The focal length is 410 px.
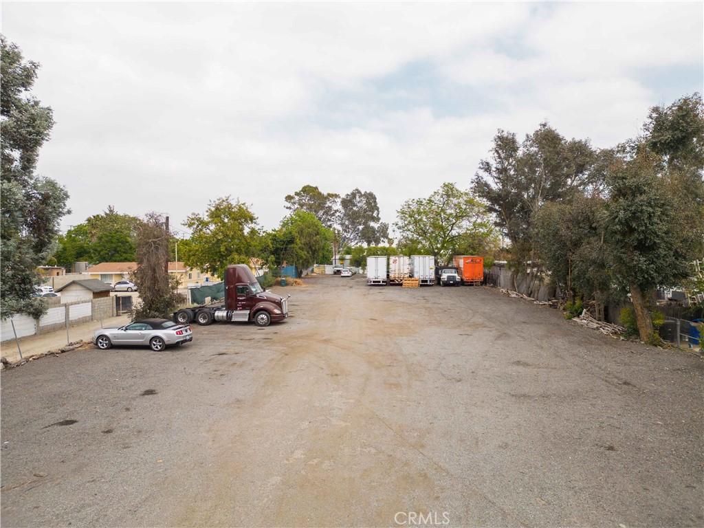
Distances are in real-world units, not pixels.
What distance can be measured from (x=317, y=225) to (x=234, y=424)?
182 feet

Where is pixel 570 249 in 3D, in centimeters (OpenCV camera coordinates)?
(1154, -74, 2145)

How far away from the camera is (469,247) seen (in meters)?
51.0

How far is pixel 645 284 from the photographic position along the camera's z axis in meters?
15.0

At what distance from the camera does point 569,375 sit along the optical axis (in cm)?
1127

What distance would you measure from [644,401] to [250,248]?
91.6ft

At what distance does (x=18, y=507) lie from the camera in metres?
5.27

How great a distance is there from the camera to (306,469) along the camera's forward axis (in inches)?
239

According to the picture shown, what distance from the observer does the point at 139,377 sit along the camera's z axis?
11.5 metres

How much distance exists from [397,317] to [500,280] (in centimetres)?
2115

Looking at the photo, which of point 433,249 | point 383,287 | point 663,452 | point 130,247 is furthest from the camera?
point 130,247

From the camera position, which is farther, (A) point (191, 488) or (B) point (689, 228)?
(B) point (689, 228)

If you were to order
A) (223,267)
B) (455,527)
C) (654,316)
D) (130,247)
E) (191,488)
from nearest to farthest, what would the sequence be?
(455,527) → (191,488) → (654,316) → (223,267) → (130,247)

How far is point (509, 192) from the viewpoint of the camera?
4031 centimetres

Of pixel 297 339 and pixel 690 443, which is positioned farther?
pixel 297 339

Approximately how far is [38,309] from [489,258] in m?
42.0

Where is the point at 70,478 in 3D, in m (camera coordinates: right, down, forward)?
(-4.15, 3.16, 5.98)

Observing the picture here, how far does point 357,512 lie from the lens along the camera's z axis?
4.96 meters

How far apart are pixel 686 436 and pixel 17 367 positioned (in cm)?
1823

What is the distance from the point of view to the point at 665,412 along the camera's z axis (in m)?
8.36

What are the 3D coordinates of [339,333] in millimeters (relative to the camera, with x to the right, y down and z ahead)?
(-540, 3099, 18203)

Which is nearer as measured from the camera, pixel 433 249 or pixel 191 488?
pixel 191 488

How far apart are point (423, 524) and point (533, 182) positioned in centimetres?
3918
